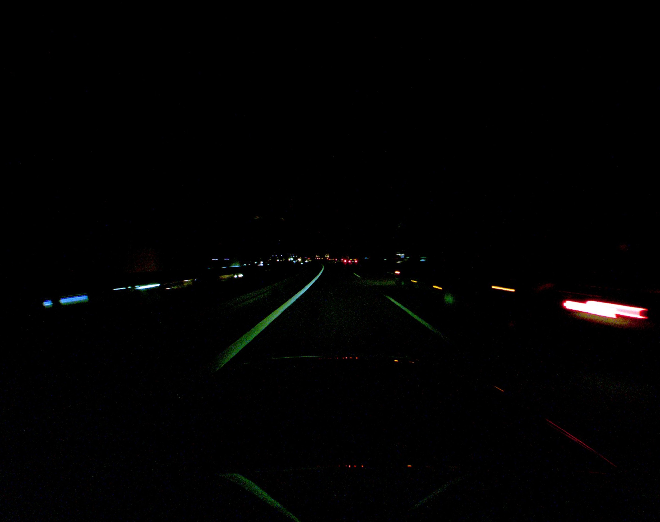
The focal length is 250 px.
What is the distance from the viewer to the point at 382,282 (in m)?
16.5

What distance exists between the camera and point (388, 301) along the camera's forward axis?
908cm

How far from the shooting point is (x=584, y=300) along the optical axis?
2.91 meters

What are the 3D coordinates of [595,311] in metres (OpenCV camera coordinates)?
(3.06, 0.61, 2.90)

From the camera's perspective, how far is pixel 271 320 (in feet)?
21.2

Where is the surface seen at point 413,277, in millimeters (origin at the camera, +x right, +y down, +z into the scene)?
(2969, 681, 9246)

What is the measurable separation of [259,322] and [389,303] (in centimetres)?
453

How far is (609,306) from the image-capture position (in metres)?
2.69

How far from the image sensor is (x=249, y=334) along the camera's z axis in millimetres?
5187

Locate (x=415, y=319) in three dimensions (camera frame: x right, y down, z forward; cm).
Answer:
(203, 148, 619)

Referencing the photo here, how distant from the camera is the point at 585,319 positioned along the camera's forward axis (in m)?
2.90

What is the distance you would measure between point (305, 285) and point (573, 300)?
1304 centimetres

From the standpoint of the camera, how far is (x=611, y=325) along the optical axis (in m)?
2.92

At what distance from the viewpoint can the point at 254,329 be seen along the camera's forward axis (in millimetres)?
5619
